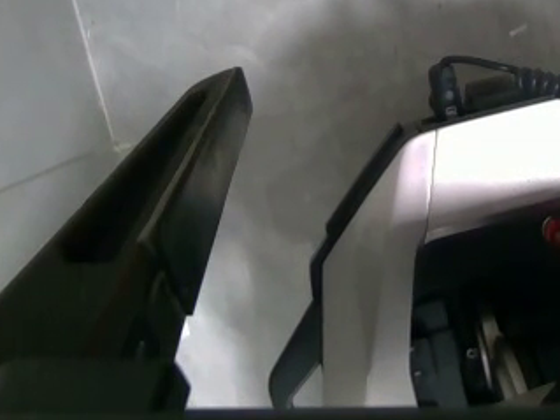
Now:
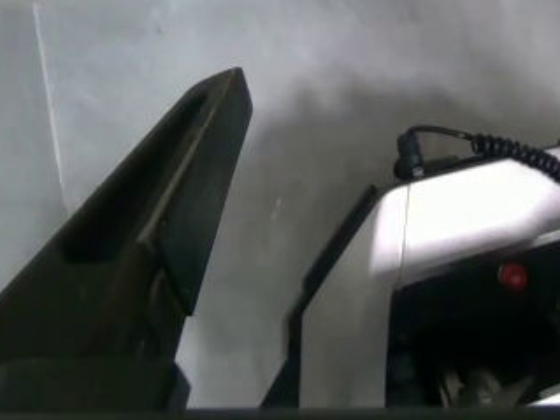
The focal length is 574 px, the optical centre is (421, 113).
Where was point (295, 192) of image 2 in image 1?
[336, 114]
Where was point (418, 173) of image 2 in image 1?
[451, 112]
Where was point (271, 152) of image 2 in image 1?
[307, 72]
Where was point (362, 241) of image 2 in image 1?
[385, 189]
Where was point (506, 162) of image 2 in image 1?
[557, 102]
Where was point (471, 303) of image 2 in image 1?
[510, 259]
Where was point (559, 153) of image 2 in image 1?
out of view
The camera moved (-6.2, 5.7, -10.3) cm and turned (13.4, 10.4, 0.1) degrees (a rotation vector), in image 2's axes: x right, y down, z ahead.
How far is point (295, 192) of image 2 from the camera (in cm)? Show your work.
Match in image 1: (336, 114)
Lens distortion: small
Corrected for the turn = (336, 114) rotated by (-13.4, -10.4, -0.1) degrees = (221, 255)
Disparity in x = 221 − 295 = -74 px
Pixels from centre = 221 − 421 = -200 px
Depth = (focal length × move right − pixels from centre × move ahead) / disparity = (574 × (-6.2) − (-200) × (-10.3)) / (-74) = (-3558.8 − 2060) / (-74) = -5618.8 / (-74) = 75.9 cm
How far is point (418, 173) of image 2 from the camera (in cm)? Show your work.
Match in image 1: (451, 112)
Lens distortion: small
Corrected for the turn = (451, 112) rotated by (-13.4, -10.4, -0.1) degrees = (345, 250)
Disparity in y = 250 − 173 = 77 px
Pixels from centre = 250 − 113 = 137 px
Depth = (focal length × move down − pixels from centre × move ahead) / disparity = (574 × 5.7 − 137 × (-10.3)) / 77 = (3271.8 − (-1411.1)) / 77 = 4682.9 / 77 = 60.8 cm
